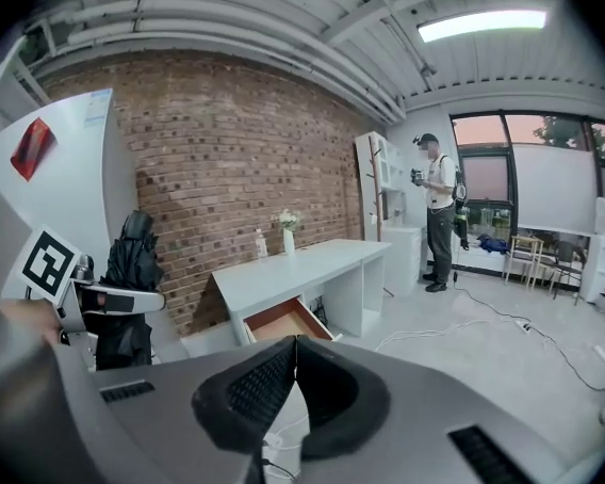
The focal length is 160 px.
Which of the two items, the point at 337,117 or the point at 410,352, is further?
the point at 337,117

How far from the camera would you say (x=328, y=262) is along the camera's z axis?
2.998 ft

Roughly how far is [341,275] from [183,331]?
121.7 cm

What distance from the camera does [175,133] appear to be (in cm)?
74.6

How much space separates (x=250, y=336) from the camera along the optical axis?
22.03 inches

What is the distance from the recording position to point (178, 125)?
74.7 centimetres

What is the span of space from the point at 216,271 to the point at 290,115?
1477mm

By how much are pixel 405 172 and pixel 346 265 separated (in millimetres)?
2668

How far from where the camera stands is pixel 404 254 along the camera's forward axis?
1610mm

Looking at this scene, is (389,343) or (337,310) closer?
(389,343)

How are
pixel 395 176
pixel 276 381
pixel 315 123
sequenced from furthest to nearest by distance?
pixel 395 176 → pixel 315 123 → pixel 276 381

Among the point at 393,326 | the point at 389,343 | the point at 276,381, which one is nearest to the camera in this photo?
the point at 276,381

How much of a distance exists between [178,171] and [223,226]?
0.459 meters

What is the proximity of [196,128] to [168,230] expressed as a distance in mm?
698

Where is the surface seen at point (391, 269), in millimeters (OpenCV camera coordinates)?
(1043, 308, 1728)

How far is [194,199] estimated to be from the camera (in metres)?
0.878

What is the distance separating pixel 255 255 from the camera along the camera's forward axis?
45.85 inches

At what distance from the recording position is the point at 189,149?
82.0 cm

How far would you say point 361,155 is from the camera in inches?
73.07

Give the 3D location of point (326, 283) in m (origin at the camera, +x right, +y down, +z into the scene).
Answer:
(0.212, 0.359, 1.369)

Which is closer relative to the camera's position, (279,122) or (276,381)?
(276,381)

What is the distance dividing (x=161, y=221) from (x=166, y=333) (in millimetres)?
626

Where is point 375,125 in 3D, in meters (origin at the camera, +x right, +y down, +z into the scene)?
(1.286, -2.063, 2.370)
